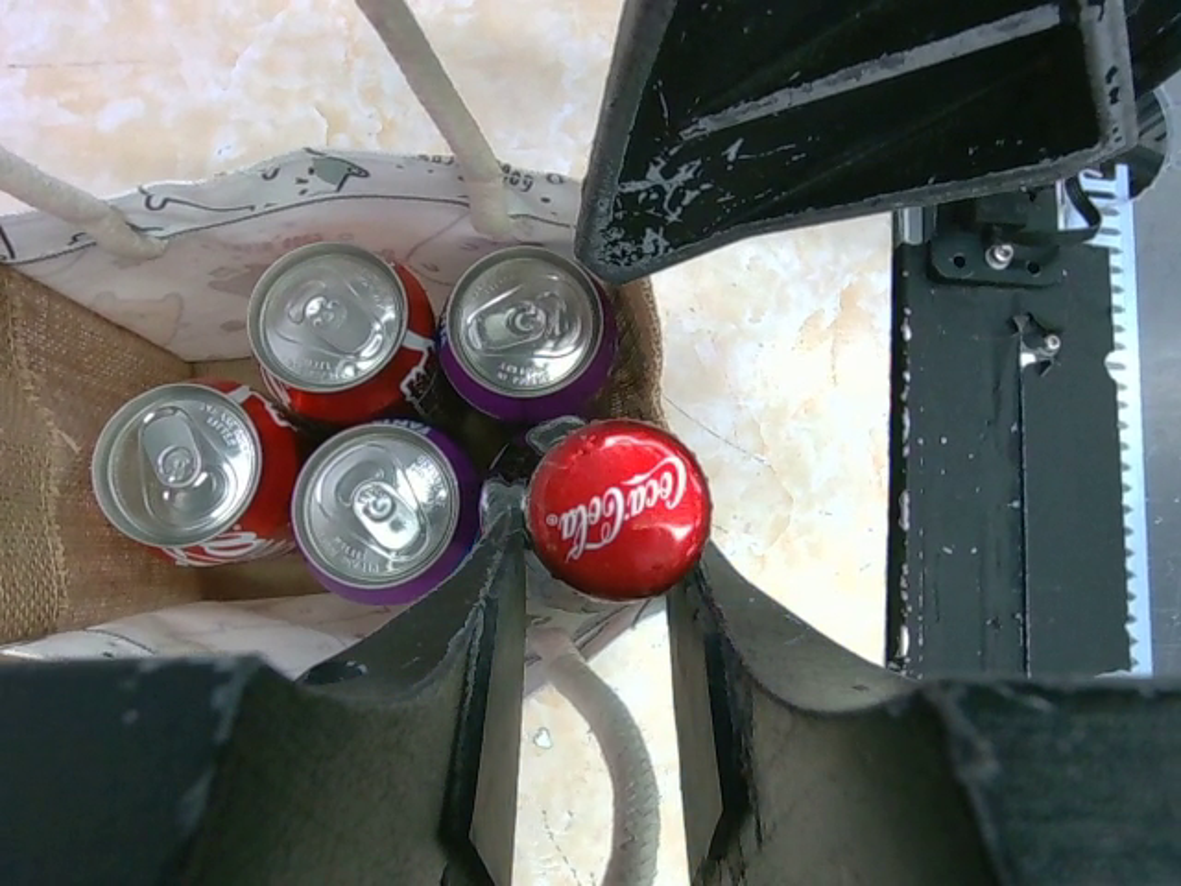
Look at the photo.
In three-dimensional space, how far apart are the purple can near 388,497 and the cap near 620,506?
(A) 15cm
(B) 10cm
-> (A) 15cm
How wide must the gripper open to fit around the purple can near 388,497?
(A) 6cm
(B) 13cm
-> (A) 6cm
Need depth of the coarse-woven canvas bag from the camera.
(A) 26cm
(B) 53cm
(C) 12cm
-> (A) 26cm
